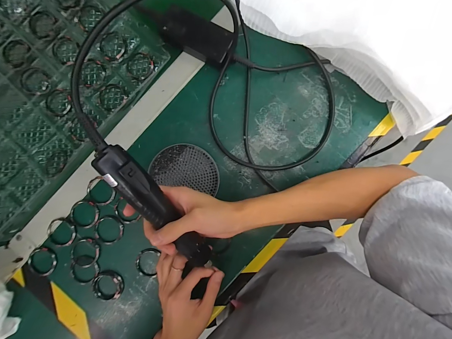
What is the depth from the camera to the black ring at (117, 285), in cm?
37.4
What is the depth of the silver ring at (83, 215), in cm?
37.6
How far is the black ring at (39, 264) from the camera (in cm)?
38.0
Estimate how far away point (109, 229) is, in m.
0.372
